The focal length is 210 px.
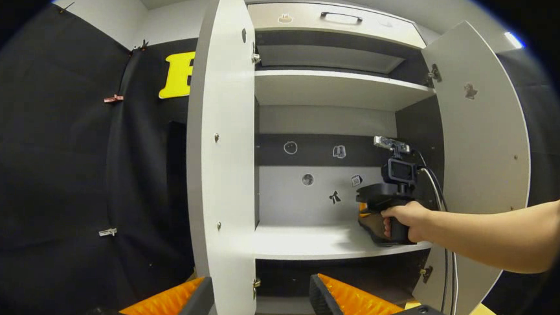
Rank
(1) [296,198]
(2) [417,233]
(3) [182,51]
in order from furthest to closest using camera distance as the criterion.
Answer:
(3) [182,51] → (1) [296,198] → (2) [417,233]

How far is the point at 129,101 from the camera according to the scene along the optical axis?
80.4 centimetres

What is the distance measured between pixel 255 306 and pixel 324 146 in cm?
59.1

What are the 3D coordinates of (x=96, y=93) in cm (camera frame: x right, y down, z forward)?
(-81.6, -37.7, 62.3)

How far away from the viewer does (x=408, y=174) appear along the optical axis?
350 mm

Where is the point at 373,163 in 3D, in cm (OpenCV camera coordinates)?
(33.5, 1.6, 68.7)

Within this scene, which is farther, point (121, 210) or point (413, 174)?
point (121, 210)

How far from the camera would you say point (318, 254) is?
1.276 feet

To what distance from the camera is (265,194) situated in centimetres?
68.2

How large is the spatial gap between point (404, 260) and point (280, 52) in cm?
81.9

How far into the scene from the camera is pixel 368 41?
449 mm

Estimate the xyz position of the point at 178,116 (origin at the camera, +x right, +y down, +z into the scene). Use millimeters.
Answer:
(-473, -231, 883)

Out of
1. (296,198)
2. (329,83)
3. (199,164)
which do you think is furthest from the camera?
(296,198)

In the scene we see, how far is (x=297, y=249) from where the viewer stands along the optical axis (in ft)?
1.356

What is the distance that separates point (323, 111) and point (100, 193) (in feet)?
3.328

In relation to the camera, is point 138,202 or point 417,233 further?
point 138,202

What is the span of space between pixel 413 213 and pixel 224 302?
0.341 meters

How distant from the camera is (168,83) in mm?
875

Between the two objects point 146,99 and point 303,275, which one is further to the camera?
point 146,99

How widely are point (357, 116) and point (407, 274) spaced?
0.617 meters

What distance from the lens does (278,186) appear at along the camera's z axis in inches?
26.89

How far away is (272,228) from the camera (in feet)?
1.925

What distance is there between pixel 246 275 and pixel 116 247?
0.851m
